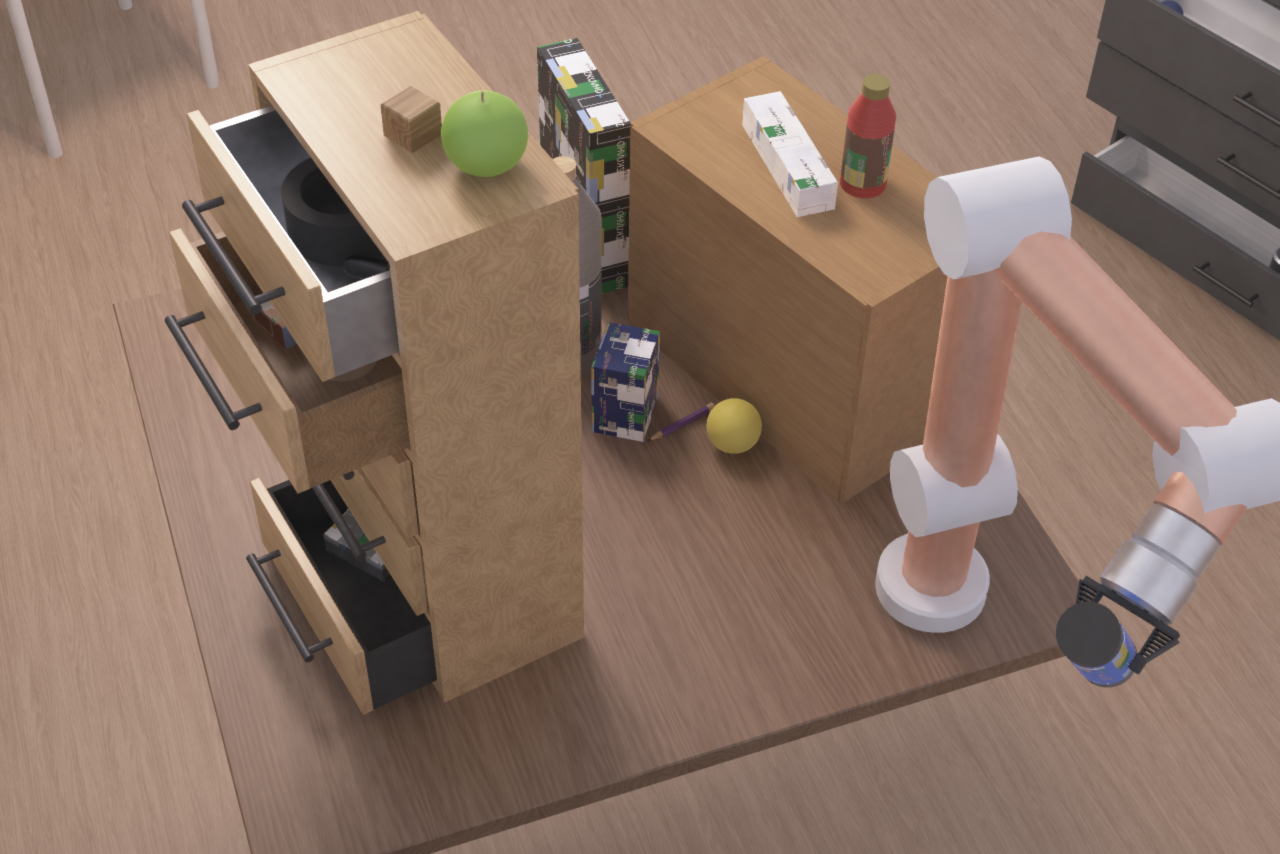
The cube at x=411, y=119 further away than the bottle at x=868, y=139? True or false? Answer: False
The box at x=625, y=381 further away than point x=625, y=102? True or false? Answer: False
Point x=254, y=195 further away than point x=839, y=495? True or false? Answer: False
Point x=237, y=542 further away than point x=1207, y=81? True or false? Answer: False
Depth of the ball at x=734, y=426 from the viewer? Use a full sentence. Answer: The ball at x=734, y=426 appears at a camera distance of 2.19 m.
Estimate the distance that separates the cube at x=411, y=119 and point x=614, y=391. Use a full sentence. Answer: The Euclidean distance from the cube at x=411, y=119 to point x=614, y=391 measures 0.67 m.
